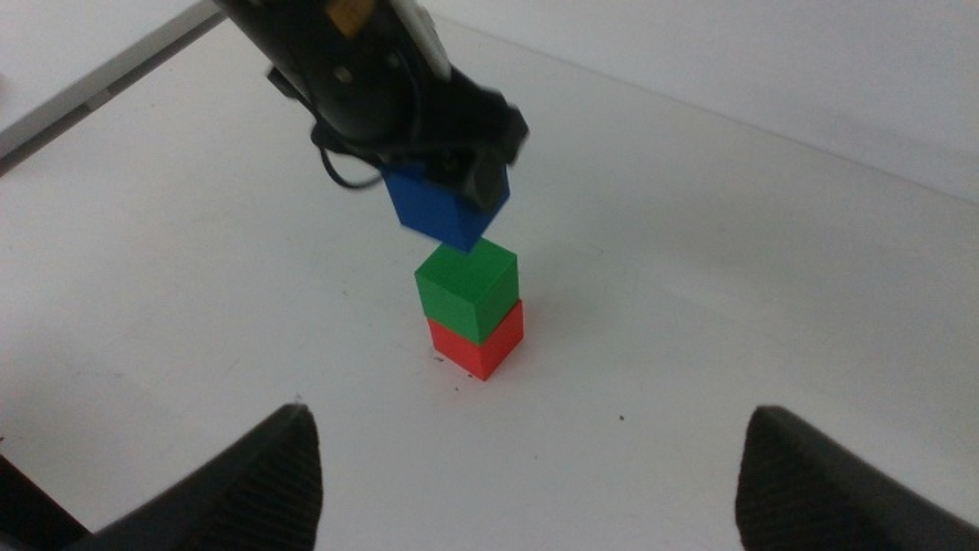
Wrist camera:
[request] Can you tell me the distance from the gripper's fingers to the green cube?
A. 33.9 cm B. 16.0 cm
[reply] A
